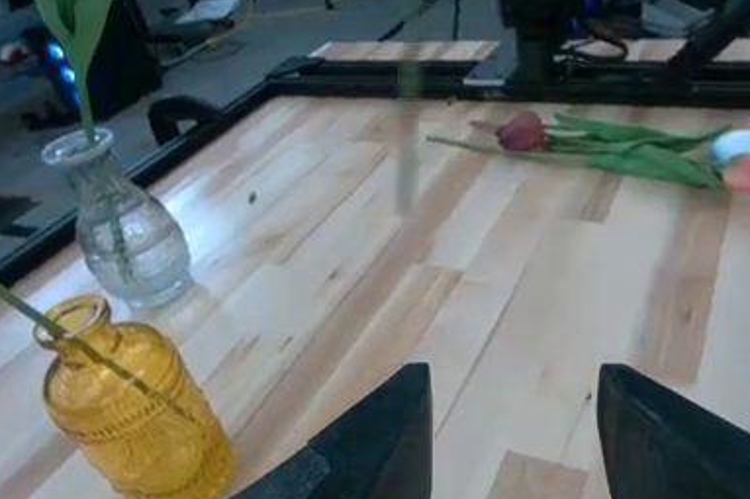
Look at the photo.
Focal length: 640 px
(1) Would the yellow vase sit on the left once the photo is rotated through 180 degrees?
Solution: No
(2) If the robot shifts sideways to the camera's right, does it go away from or toward the yellow vase?
Solution: Away from
